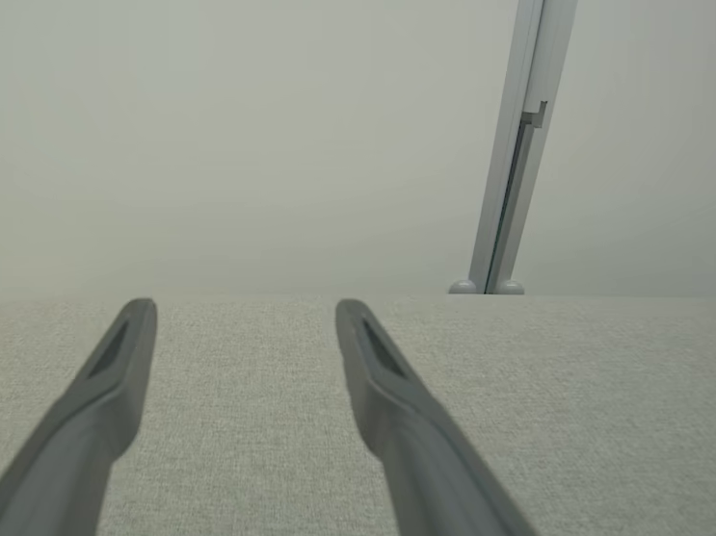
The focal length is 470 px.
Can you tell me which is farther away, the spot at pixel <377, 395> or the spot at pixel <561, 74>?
the spot at pixel <561, 74>

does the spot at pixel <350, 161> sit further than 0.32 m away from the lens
yes

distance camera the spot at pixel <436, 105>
about 0.675 m

